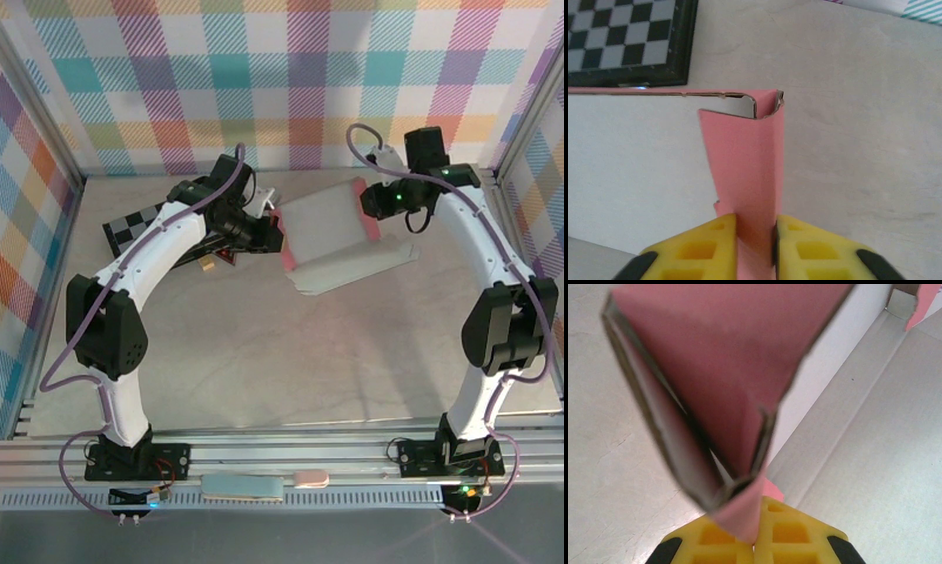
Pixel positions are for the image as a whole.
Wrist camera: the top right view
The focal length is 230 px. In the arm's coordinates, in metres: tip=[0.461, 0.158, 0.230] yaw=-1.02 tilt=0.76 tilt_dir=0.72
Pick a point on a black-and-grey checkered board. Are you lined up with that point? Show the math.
Black-and-grey checkered board: at (620, 35)
Where the gripper would land, going straight down: (755, 227)
Error right in the picture ≈ -0.251 m
Error up in the picture ≈ 0.287 m
Picture right, in the arm's axes = (cos(yaw), sin(yaw)) = (cos(-1.02), sin(-1.02)) = (0.523, -0.852)
Picture up, in the arm's axes = (-sin(yaw), cos(yaw)) = (0.852, 0.523)
Move = error right * picture right + error up * picture up = -0.251 * (0.523, -0.852) + 0.287 * (0.852, 0.523) = (0.113, 0.364) m
Target = tip + move = (0.461, 0.158) + (0.113, 0.364) = (0.574, 0.522) m
Distance to move = sqrt(0.113^2 + 0.364^2) = 0.381 m
Lined up (within 0.02 m)? 0.381 >= 0.02, so no
